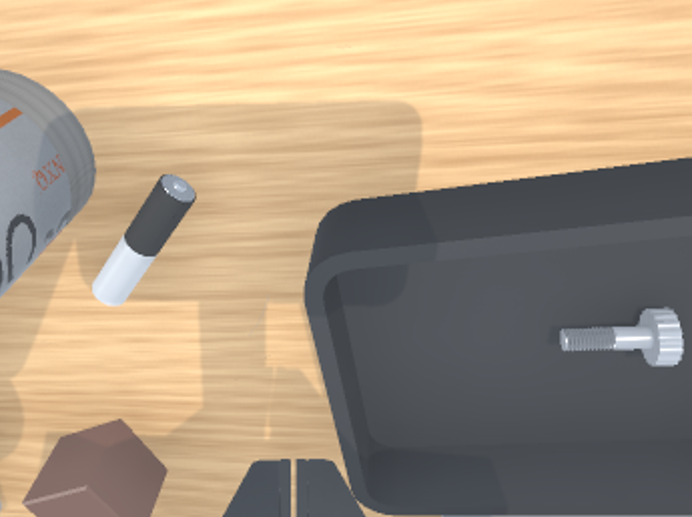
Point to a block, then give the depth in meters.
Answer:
[97, 487], 0.185 meters

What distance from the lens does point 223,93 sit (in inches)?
5.53

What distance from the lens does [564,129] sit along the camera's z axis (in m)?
0.141

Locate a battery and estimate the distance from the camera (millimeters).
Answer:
(143, 239), 152 millimeters

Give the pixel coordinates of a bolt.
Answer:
(650,337)

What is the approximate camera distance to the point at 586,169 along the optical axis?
14.6cm

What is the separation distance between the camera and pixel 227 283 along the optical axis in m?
0.171

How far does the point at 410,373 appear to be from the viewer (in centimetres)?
18.1

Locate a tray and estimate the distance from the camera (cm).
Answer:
[614,423], 18.6 cm

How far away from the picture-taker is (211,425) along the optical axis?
205 mm

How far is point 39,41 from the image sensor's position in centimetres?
13.6
